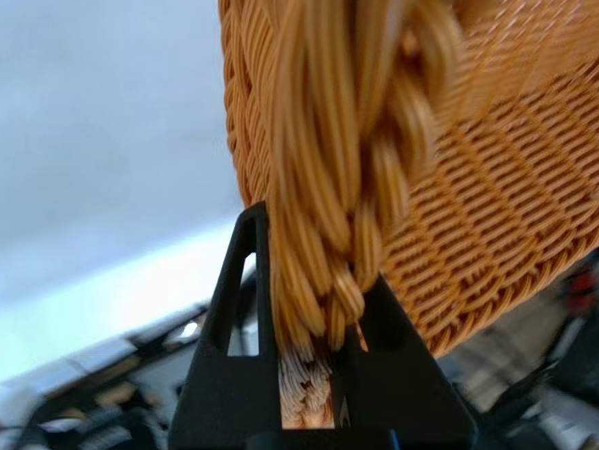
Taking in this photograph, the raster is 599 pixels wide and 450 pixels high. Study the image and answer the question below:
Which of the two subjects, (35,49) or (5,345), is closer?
(35,49)

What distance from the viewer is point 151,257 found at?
1.052ft

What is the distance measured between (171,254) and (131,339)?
0.10 meters

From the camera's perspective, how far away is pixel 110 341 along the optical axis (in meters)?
0.34

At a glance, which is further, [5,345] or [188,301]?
[188,301]

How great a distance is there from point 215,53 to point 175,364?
0.935 ft

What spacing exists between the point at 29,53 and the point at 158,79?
0.07m

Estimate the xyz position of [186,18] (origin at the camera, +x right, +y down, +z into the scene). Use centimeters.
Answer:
(-6.6, -12.0, 25.3)

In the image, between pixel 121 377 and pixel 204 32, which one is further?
pixel 121 377

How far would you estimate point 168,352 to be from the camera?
406 millimetres

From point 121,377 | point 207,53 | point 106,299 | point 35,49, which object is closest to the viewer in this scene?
point 35,49

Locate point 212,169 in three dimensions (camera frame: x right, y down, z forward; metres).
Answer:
(-0.063, -0.040, 0.312)

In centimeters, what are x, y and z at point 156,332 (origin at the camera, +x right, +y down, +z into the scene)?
(-13.0, 9.7, 38.9)

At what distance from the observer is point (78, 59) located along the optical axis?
0.23 m

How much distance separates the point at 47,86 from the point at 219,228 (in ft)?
0.51

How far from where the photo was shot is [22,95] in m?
0.22

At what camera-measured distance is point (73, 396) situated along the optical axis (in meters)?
0.37

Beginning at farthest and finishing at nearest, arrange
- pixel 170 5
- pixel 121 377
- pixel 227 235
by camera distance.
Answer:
pixel 121 377, pixel 227 235, pixel 170 5

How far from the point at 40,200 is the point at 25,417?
21.9 centimetres

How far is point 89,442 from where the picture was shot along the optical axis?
371mm

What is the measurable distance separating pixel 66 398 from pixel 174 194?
22.0 cm

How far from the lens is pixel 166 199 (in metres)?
0.30

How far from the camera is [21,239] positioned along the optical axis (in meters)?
0.26
